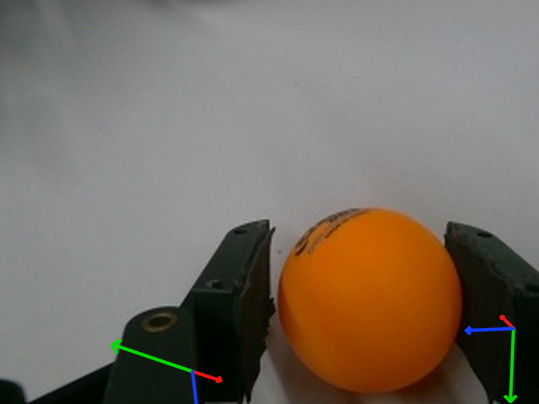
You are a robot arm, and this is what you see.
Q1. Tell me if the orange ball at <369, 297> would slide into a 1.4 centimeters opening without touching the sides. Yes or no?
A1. No.

